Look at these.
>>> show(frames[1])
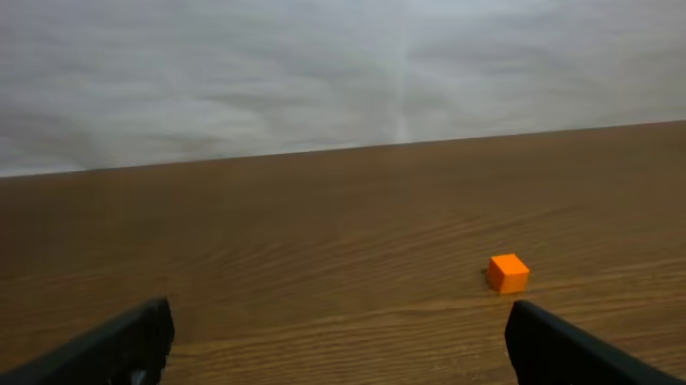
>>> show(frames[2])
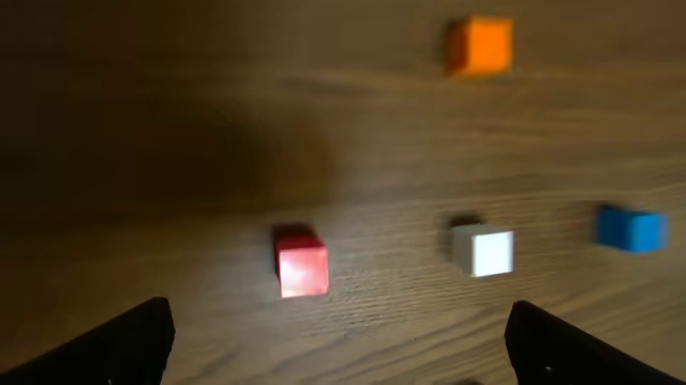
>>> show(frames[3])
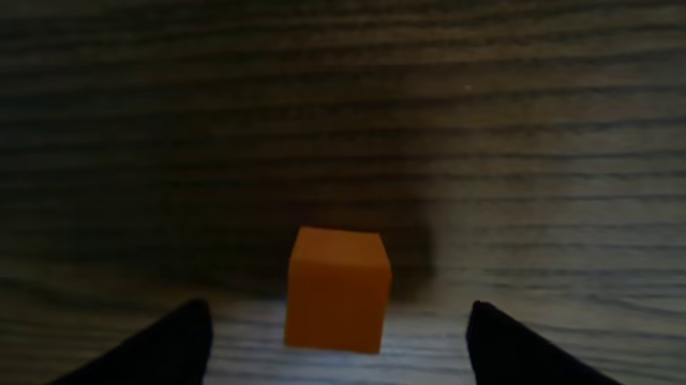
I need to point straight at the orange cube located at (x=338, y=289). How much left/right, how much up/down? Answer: Right: 1 mm, up: 15 mm
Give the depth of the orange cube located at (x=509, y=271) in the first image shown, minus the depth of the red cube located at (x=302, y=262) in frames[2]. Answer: 147 mm
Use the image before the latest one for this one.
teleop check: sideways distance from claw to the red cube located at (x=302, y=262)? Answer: Left: 22 mm
